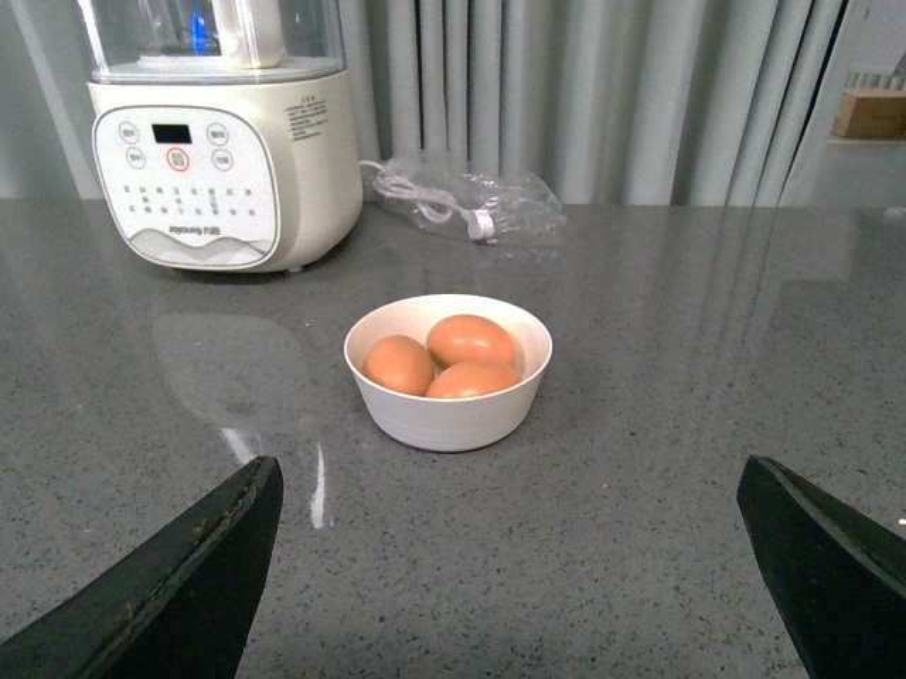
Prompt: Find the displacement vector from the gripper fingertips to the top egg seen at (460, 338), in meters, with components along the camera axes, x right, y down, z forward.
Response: [-0.004, -0.027, 0.248]

